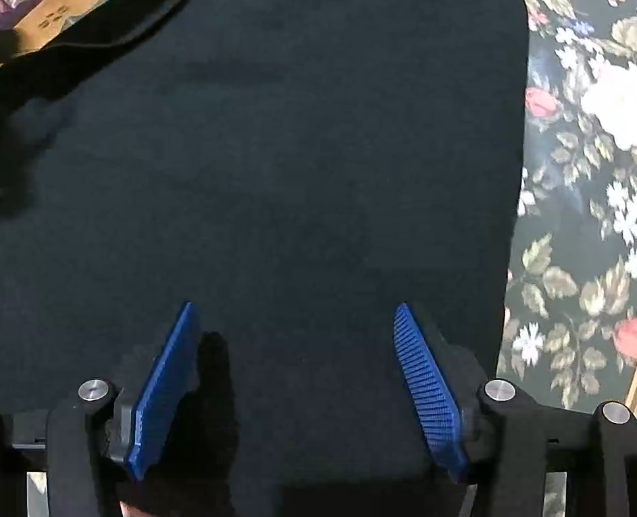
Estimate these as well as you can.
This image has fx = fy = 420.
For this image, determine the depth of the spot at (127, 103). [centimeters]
19.6 cm
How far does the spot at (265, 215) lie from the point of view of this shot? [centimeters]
16.9 cm
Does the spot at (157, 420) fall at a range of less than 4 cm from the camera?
no
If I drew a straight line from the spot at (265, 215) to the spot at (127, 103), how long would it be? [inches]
4.2 in
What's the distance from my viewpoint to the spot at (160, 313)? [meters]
0.154 m
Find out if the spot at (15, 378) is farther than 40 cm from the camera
no
